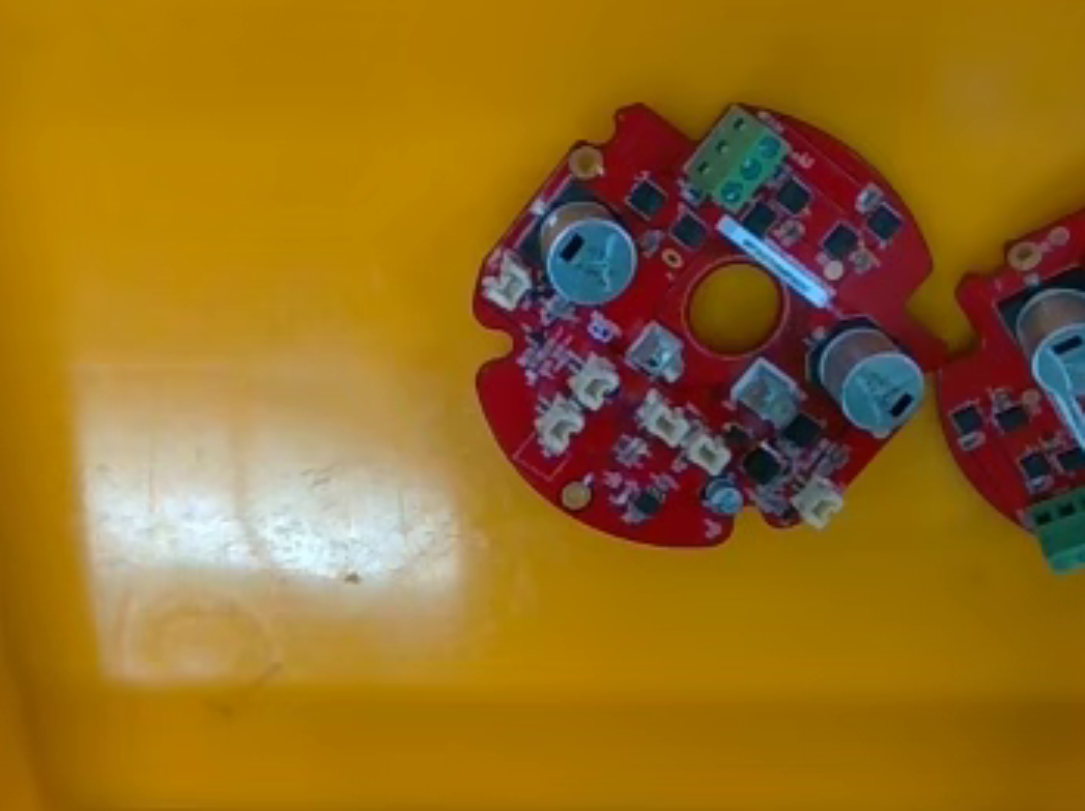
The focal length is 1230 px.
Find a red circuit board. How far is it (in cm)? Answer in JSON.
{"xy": [822, 209], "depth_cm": 23.4}
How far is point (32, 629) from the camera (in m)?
0.296
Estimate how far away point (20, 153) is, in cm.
24.1
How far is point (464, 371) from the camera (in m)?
0.259
